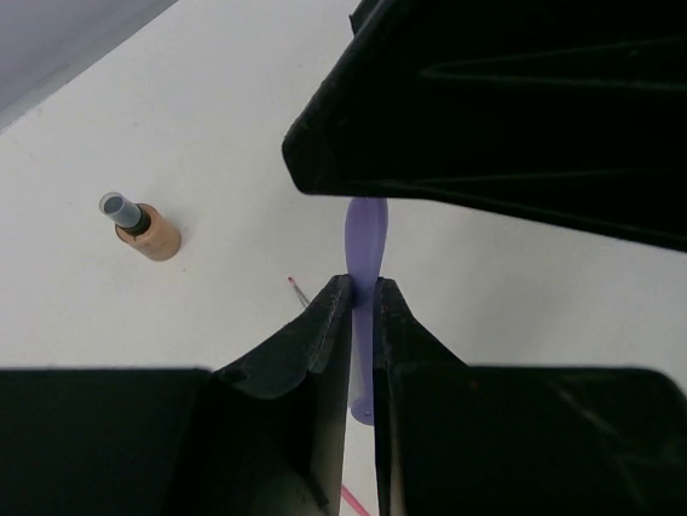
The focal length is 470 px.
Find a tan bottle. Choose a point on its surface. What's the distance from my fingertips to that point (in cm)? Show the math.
Where the fingertips would meet: pixel (363, 288), depth ≈ 14.9 cm
Tan bottle: pixel (143, 229), depth ≈ 38.2 cm
Forward = object depth - fingertip depth = 38.2 - 14.9 = 23.3 cm
Right of the fingertips ≈ -18.8 cm
Down from the fingertips ≈ -2.1 cm
Total distance = sqrt(forward^2 + right^2 + down^2) = sqrt(23.3^2 + (-18.8)^2 + (-2.1)^2) = 30.0 cm
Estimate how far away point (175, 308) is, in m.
0.416
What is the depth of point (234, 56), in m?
0.509
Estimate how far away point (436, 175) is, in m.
0.081
